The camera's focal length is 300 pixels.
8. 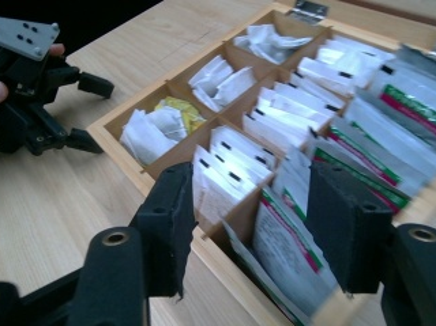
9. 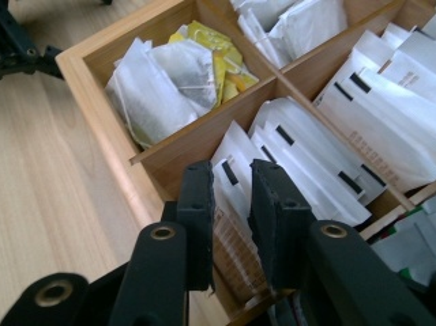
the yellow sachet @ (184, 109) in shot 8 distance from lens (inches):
9.6
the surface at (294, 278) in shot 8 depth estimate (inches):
6.4
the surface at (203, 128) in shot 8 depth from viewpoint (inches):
8.7
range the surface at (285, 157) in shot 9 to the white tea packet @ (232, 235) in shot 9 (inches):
1.5
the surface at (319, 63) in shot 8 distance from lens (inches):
9.4
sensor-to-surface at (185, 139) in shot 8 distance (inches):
8.6
